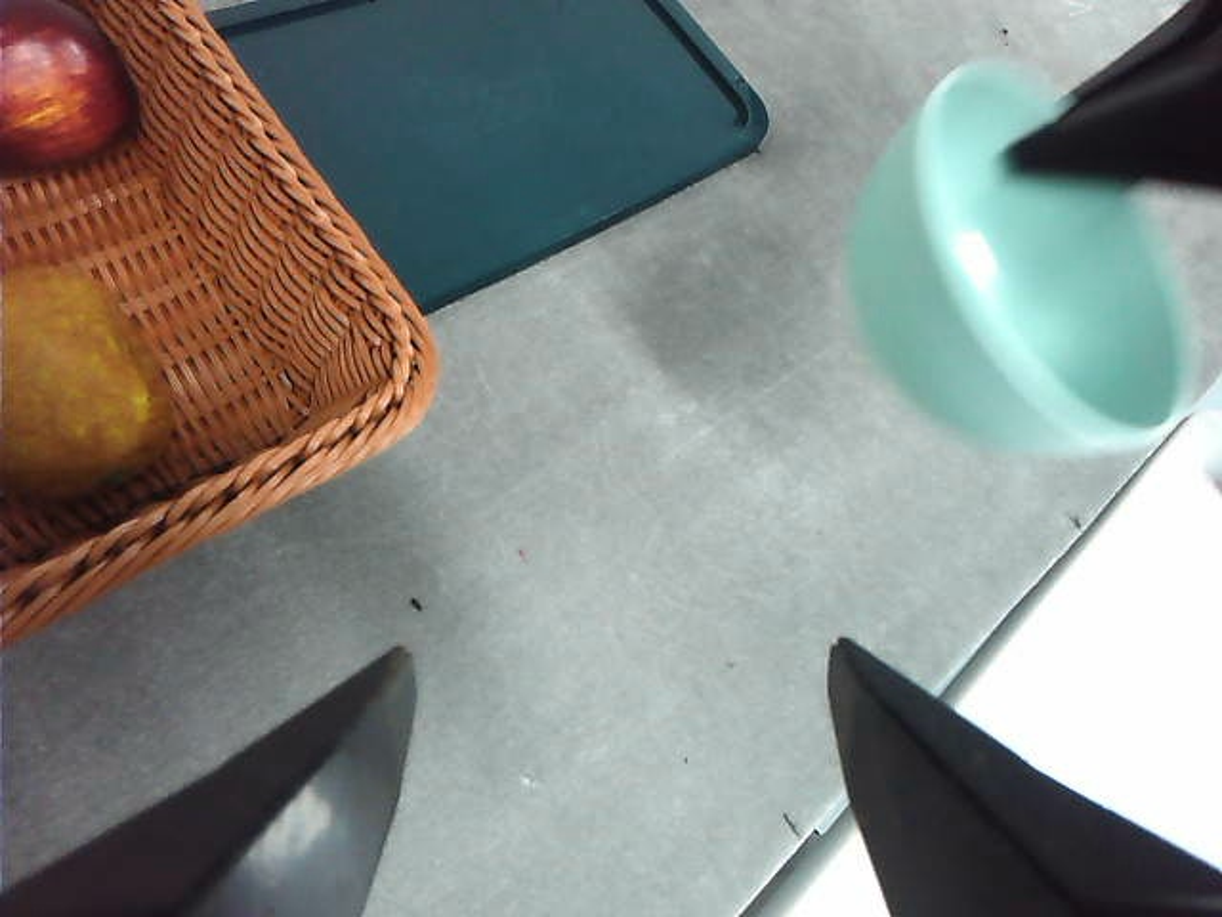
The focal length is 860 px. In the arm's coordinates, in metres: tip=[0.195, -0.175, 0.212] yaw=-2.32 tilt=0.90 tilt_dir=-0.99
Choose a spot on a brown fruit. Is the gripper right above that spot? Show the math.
Brown fruit: pixel (67, 383)
Spot straight below the gripper: (464, 824)
Gap right in the image ≈ -0.128 m
Gap up in the image ≈ 0.104 m
Image right, in the arm's axes = (cos(yaw), sin(yaw)) = (cos(-2.32), sin(-2.32)) = (-0.681, -0.732)
Image up, in the arm's axes = (-sin(yaw), cos(yaw)) = (0.732, -0.681)
Move = gap right × image right + gap up × image up = -0.128 × (-0.681, -0.732) + 0.104 × (0.732, -0.681) = (0.163, 0.023) m
Target = tip + move = (0.195, -0.175) + (0.163, 0.023) = (0.358, -0.152) m
Distance to move = √(0.163² + 0.023²) = 0.165 m
Lined up (within 0.02 m)? 0.165 ≥ 0.02, so no
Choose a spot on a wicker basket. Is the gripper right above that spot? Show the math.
Wicker basket: pixel (289, 287)
Spot straight below the gripper: (464, 824)
Gap right in the image ≈ -0.080 m
Gap up in the image ≈ 0.164 m
Image right, in the arm's axes = (cos(yaw), sin(yaw)) = (cos(-2.32), sin(-2.32)) = (-0.681, -0.732)
Image up, in the arm's axes = (-sin(yaw), cos(yaw)) = (0.732, -0.681)
Move = gap right × image right + gap up × image up = -0.080 × (-0.681, -0.732) + 0.164 × (0.732, -0.681) = (0.175, -0.053) m
Target = tip + move = (0.195, -0.175) + (0.175, -0.053) = (0.370, -0.228) m
Distance to move = √(0.175² + (-0.053)²) = 0.183 m
Lined up (within 0.02 m)? 0.183 ≥ 0.02, so no
